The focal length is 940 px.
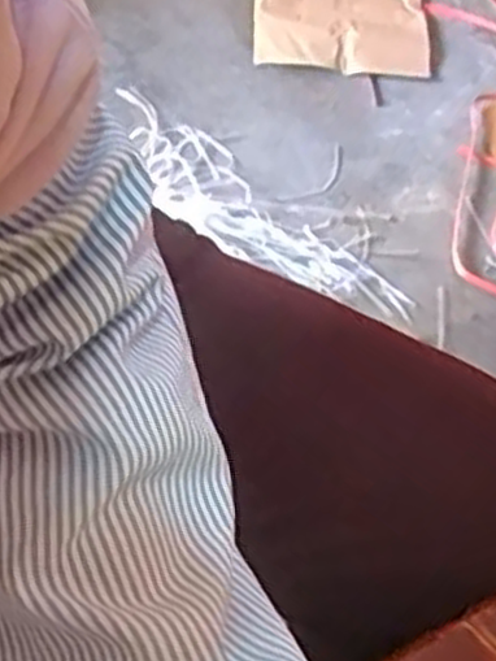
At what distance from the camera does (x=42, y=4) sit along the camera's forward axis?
0.824 feet

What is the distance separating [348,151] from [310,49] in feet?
0.646

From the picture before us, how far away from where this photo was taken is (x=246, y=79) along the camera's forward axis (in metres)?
1.483

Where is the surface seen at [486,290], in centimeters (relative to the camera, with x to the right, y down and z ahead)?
(30.5, -5.0, 124.7)

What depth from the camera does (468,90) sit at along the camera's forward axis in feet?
4.938

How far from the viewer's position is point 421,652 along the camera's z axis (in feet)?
1.309

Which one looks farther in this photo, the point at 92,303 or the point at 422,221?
the point at 422,221

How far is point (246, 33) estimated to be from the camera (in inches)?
59.61

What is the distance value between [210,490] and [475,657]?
0.159 meters

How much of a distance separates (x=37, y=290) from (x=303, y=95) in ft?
4.015

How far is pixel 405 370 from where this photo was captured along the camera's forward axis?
466 mm

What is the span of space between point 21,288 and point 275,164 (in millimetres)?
1127

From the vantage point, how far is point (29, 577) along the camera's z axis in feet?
0.918

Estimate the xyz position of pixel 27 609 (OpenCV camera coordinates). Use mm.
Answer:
(-67, 86, 280)

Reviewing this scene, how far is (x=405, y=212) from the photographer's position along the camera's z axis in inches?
52.21

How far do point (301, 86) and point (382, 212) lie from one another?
10.58 inches

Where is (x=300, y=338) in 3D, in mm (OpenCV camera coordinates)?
(25, 4, 472)

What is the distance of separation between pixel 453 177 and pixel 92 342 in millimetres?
1152

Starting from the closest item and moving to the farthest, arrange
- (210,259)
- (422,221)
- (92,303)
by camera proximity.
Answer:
1. (92,303)
2. (210,259)
3. (422,221)

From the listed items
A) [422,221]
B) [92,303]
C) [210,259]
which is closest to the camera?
[92,303]

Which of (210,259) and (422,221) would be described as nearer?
(210,259)

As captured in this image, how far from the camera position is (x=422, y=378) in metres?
0.466
